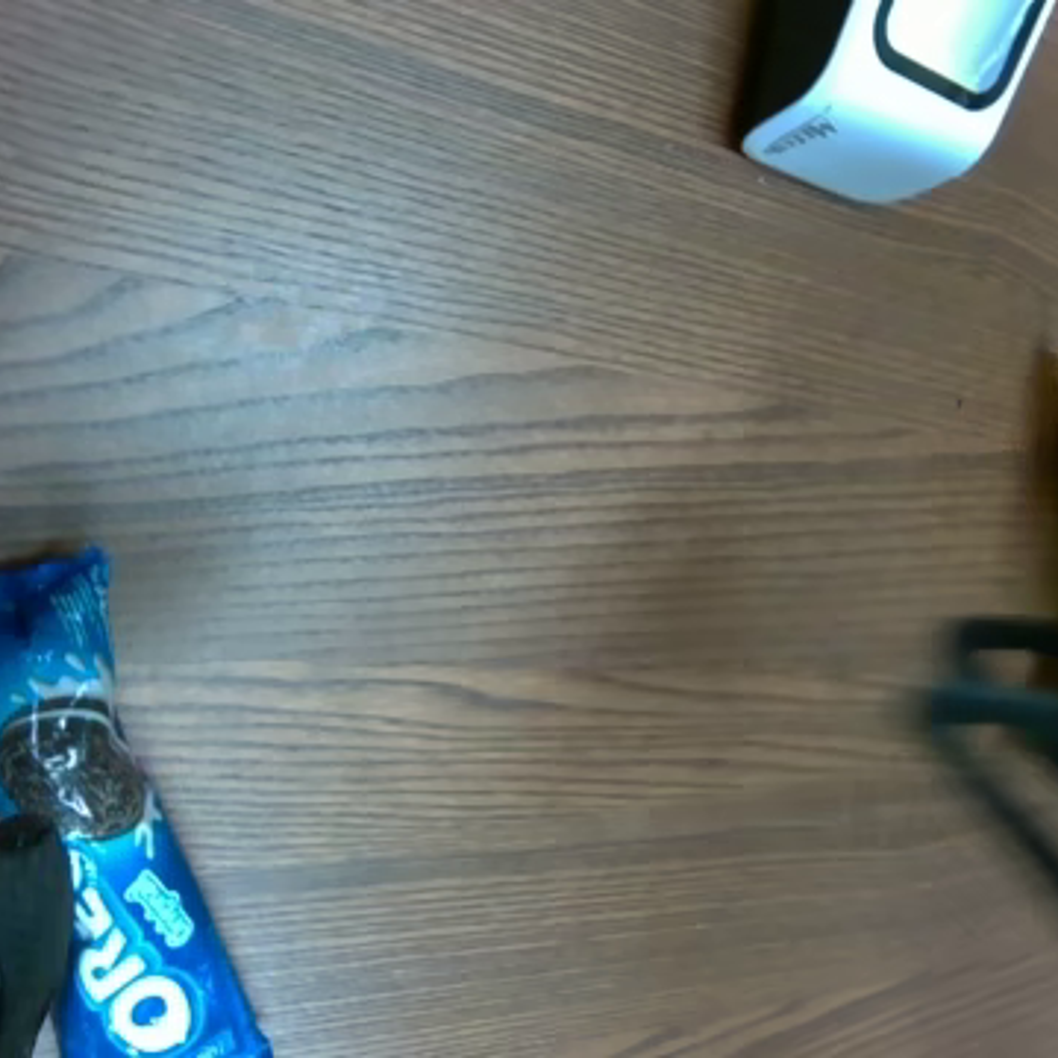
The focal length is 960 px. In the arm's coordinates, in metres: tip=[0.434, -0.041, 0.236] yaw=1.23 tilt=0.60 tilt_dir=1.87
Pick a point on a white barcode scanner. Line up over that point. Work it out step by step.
White barcode scanner: pixel (886, 74)
Going straight down, the gripper lands at: (189, 559)
Error right in the image ≈ 0.231 m
Error up in the image ≈ 0.172 m
Image right, in the arm's axes = (cos(yaw), sin(yaw)) = (cos(1.23), sin(1.23)) = (0.334, 0.942)
Image up, in the arm's axes = (-sin(yaw), cos(yaw)) = (-0.942, 0.334)
Move = error right × image right + error up × image up = 0.231 × (0.334, 0.942) + 0.172 × (-0.942, 0.334) = (-0.085, 0.275) m
Target = tip + move = (0.434, -0.041) + (-0.085, 0.275) = (0.349, 0.234) m
Distance to move = √((-0.085)² + 0.275²) = 0.288 m
Lined up before the move (within 0.02 m)? 0.288 ≥ 0.02, so no
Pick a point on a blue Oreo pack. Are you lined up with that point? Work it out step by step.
Blue Oreo pack: pixel (4, 642)
Going straight down, the gripper lands at: (189, 559)
Error right in the image ≈ -0.052 m
Error up in the image ≈ -0.016 m
Image right, in the arm's axes = (cos(yaw), sin(yaw)) = (cos(1.23), sin(1.23)) = (0.334, 0.942)
Image up, in the arm's axes = (-sin(yaw), cos(yaw)) = (-0.942, 0.334)
Move = error right × image right + error up × image up = -0.052 × (0.334, 0.942) + (-0.016) × (-0.942, 0.334) = (-0.002, -0.054) m
Target = tip + move = (0.434, -0.041) + (-0.002, -0.054) = (0.432, -0.095) m
Distance to move = √((-0.002)² + (-0.054)²) = 0.054 m
Lined up (within 0.02 m)? 0.054 ≥ 0.02, so no
